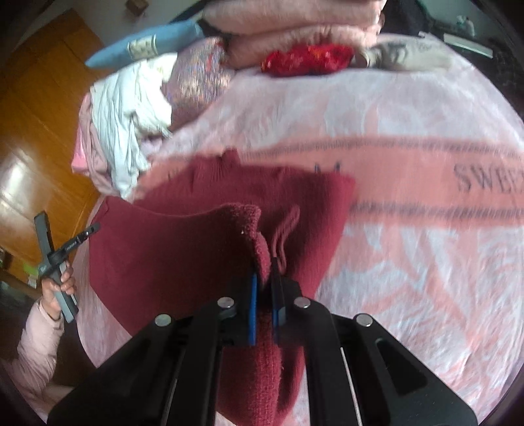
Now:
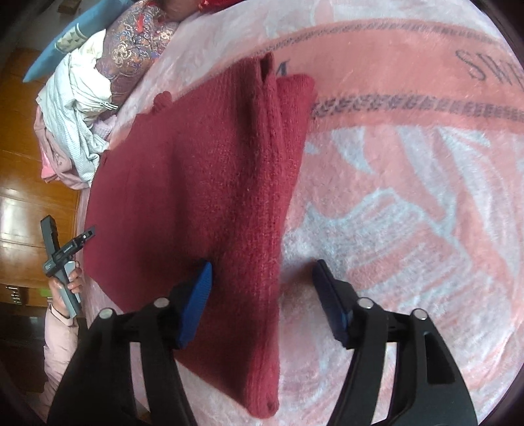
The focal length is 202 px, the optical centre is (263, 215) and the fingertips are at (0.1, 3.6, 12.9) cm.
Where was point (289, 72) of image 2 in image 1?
[342, 171]
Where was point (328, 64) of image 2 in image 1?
[368, 173]
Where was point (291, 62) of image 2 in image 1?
[344, 163]
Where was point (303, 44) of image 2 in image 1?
[354, 150]
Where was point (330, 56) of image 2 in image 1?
[370, 166]
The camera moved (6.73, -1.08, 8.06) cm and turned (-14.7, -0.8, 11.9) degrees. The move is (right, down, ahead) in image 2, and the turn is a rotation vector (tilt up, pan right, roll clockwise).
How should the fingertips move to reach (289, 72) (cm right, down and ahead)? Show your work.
Match in image 1: (342, 171)
Lens distortion: too large to triangulate
Estimated depth ~ 15.5 cm
Right of the camera ~ 2.5 cm
Down from the camera ~ -13.6 cm
From the fingertips = (right, down, depth) - fingertips = (2.5, -13.6, 15.5) - (0.1, 3.6, 12.9) = (2.4, -17.2, 2.6) cm
Between the fingers? no
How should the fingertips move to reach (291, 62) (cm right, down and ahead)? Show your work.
Match in image 1: (344, 163)
Lens distortion: too large to triangulate
Estimated depth ~ 15.6 cm
Right of the camera ~ 2.8 cm
Down from the camera ~ -15.2 cm
From the fingertips = (right, down, depth) - fingertips = (2.8, -15.2, 15.6) - (0.1, 3.6, 12.9) = (2.7, -18.8, 2.7) cm
Between the fingers? no
